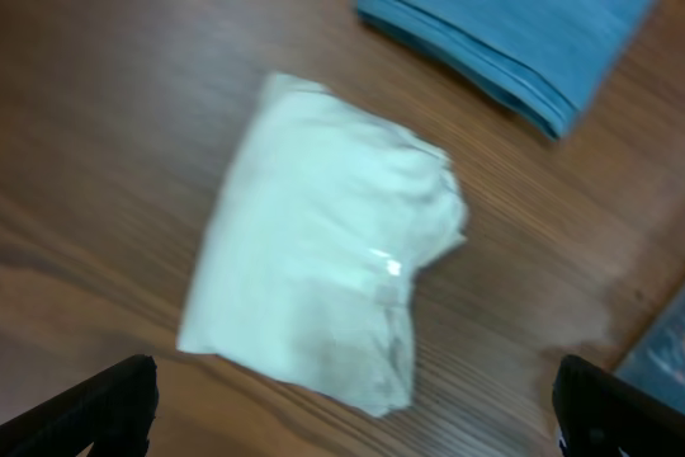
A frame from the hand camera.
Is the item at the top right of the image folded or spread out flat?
It is folded.

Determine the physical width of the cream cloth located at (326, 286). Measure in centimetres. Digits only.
13.8

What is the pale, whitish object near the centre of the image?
It appears to be a piece of cloth.

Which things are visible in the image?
Pale cloth, blue cloth, partly visible bluish item, wooden surface, black gripper fingers

